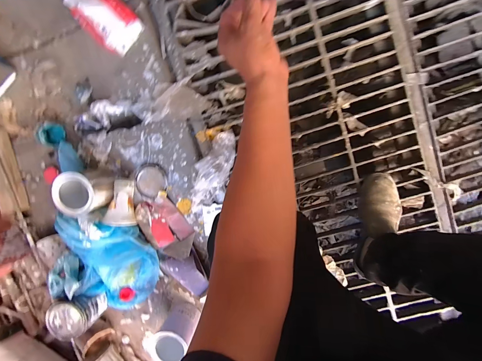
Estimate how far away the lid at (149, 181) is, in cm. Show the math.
Opposite edges: (151, 163), (151, 200)
Physical size: about 10.7 cm
Apparent size = 200 - 163 = 37 px
Focal length: about 260 px
Depth = focal length * physical size / apparent size = 260 * 10.7 / 37 = 75.2 cm
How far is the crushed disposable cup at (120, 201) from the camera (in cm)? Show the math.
Opposite edges: (119, 179), (119, 226)
Physical size: about 13.2 cm
Apparent size = 226 - 179 = 47 px
Depth = focal length * physical size / apparent size = 260 * 13.2 / 47 = 73.0 cm
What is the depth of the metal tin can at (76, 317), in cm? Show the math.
Opposite edges: (45, 319), (107, 307)
Physical size: about 17.9 cm
Apparent size = sqrt((107 - 45)^2 + (319 - 307)^2) = 63 px
Depth = focal length * physical size / apparent size = 260 * 17.9 / 63 = 73.9 cm
